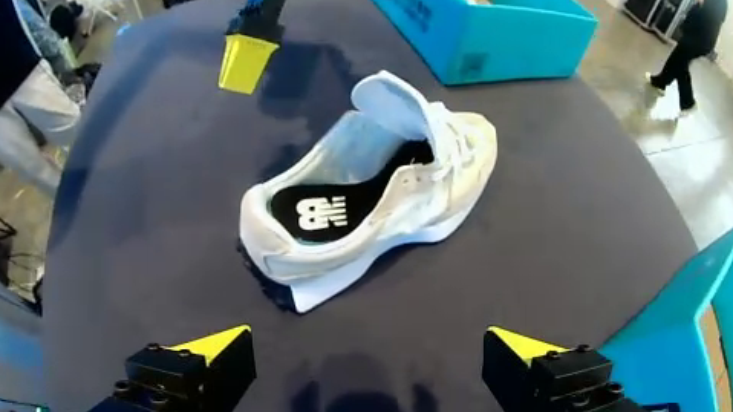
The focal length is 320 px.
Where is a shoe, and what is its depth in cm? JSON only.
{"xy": [398, 172], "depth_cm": 22.3}
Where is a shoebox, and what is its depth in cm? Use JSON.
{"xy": [534, 34], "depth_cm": 38.4}
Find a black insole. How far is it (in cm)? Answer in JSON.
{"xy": [320, 213], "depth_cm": 25.2}
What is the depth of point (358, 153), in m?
0.278
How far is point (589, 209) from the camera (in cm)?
35.2
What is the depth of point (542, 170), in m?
0.377
